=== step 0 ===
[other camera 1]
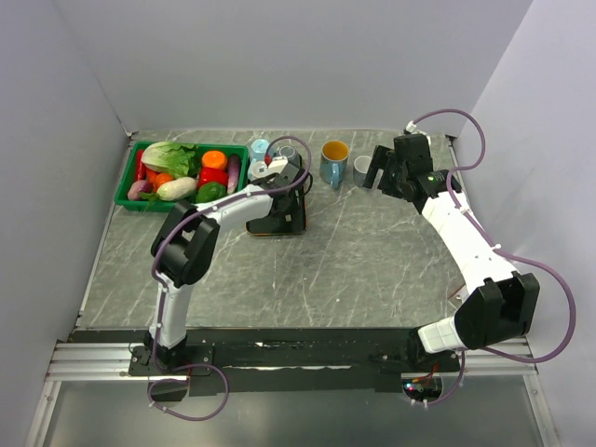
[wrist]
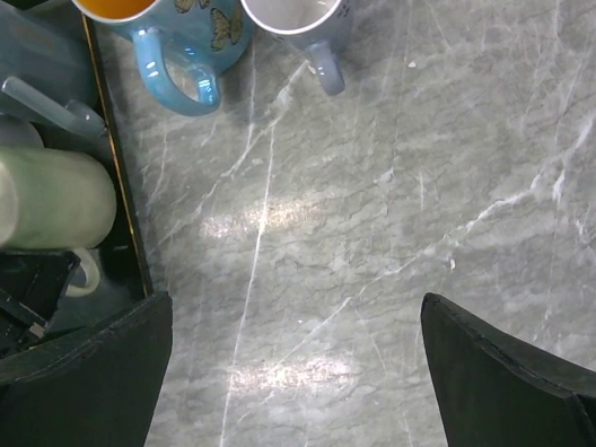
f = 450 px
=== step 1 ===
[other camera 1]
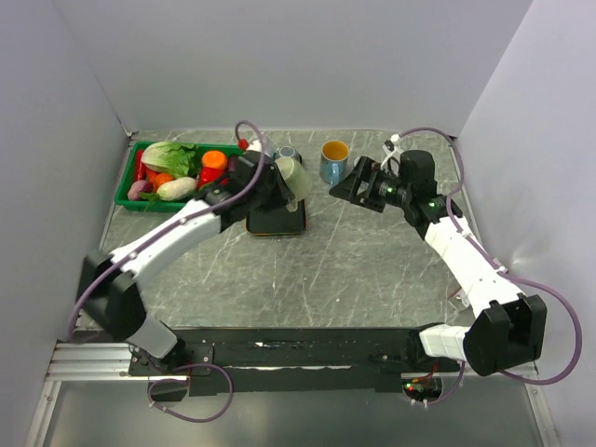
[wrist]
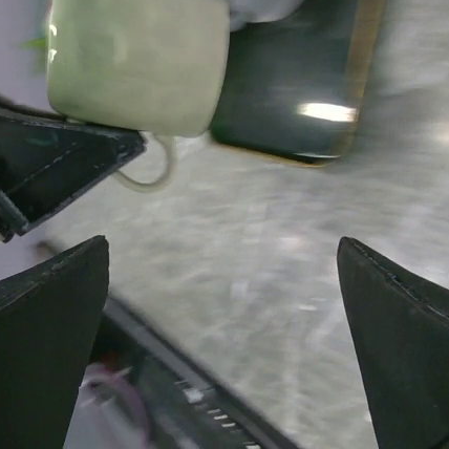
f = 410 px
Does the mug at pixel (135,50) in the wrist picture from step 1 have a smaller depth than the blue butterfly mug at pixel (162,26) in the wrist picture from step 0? yes
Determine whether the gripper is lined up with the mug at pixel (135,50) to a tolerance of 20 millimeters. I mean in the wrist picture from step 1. no
